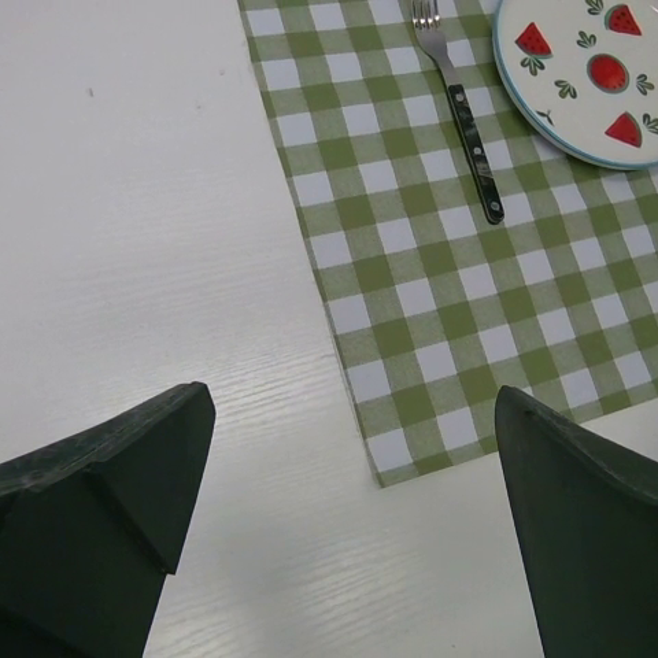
If a plan requires the black handle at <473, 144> to be right of the gripper in the camera view, is that requirement met? Answer: yes
On which side of the black handle, left or right as the camera sees it, should a brace go so it doesn't tip when the gripper pushes it sideways? Answer: right
Sorting detections by x ascending, would the plate at <610, 76> come after or before an object sitting exactly at the image centre? Answer: after
Hit the plate at <610, 76> sideways toward the nearest side edge of the frame. Which way is that, right or left? Answer: right
